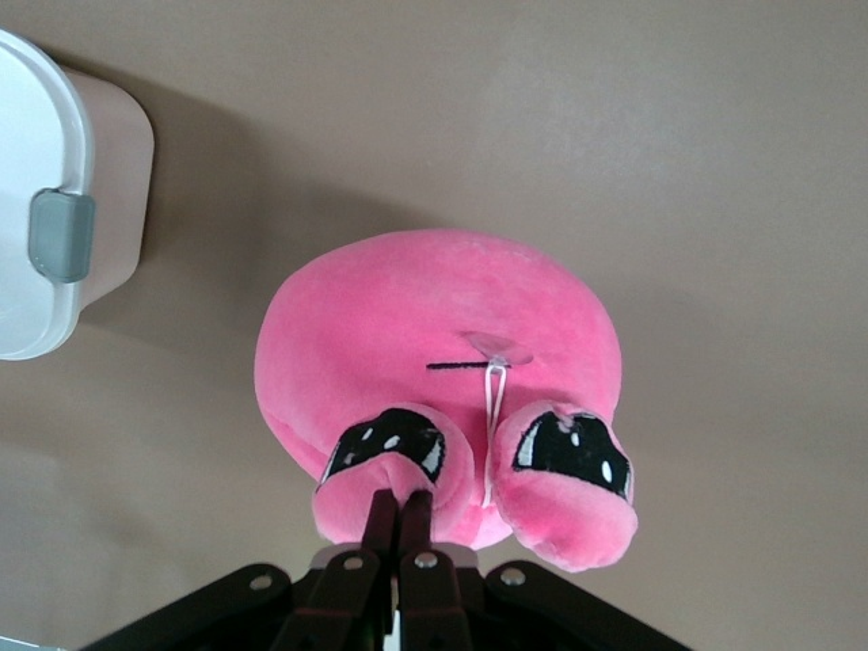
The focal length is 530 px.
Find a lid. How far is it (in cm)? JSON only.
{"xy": [46, 143], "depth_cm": 34.8}
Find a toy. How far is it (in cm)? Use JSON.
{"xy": [444, 362], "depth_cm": 22.6}
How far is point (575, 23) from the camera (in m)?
0.440
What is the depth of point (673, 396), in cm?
55.7
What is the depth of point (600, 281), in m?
0.517
